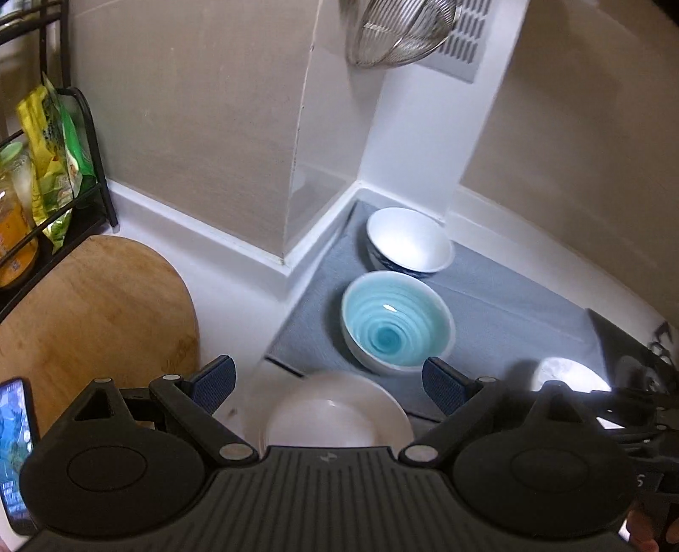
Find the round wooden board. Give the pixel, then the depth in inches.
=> [98, 314], 11.1 inches
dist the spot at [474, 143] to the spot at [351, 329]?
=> ~11.7 inches
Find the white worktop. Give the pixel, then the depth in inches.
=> [238, 314], 13.4 inches
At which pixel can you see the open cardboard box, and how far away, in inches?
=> not in frame
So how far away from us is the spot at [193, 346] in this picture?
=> ~11.3 inches
